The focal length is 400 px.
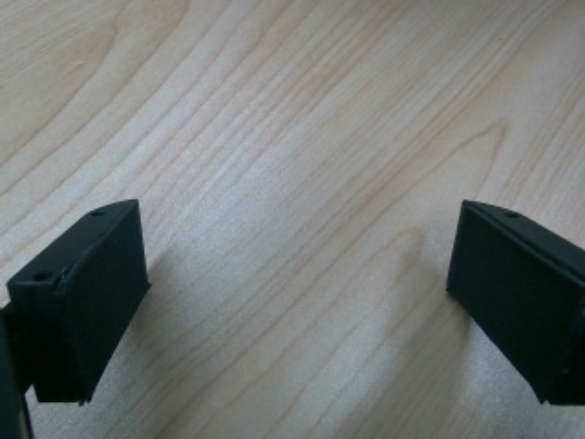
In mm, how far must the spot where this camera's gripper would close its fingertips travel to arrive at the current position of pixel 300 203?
11

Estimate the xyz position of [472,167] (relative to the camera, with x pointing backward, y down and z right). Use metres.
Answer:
(-0.123, -0.016, 0.054)

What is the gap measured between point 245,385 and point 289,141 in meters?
0.07

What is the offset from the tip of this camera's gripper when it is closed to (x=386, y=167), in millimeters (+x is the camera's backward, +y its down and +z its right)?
(-8, -22, 26)

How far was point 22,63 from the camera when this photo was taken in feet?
0.43

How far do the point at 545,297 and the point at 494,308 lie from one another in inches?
0.56

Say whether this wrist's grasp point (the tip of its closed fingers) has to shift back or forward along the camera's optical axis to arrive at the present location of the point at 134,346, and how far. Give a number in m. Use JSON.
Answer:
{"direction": "back", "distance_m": 0.020}

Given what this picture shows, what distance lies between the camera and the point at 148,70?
0.433ft

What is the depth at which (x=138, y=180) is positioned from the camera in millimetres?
113

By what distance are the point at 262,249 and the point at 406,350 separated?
4.4 centimetres

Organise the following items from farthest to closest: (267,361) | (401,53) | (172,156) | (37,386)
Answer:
(401,53), (172,156), (267,361), (37,386)

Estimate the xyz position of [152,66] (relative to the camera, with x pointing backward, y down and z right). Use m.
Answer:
(-0.133, -0.053, -0.048)

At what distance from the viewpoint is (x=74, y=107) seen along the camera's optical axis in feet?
0.41

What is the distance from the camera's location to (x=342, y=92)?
0.13 m

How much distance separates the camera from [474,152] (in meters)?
0.13

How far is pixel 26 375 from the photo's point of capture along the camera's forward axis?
0.200 feet

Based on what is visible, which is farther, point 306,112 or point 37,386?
point 306,112

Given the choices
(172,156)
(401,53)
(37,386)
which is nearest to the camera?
(37,386)

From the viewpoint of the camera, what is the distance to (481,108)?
0.439 ft

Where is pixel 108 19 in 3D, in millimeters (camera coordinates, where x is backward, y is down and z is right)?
(-142, -75, -69)

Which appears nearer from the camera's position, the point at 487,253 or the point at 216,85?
the point at 487,253

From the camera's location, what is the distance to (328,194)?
11.6cm

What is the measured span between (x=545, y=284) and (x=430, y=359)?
3.8cm

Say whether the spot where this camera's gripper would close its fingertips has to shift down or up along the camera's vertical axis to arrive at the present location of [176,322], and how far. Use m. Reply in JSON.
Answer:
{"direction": "down", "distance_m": 0.019}

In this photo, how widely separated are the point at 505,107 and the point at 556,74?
1.04 inches

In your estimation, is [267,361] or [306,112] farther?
[306,112]

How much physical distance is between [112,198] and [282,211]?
49mm
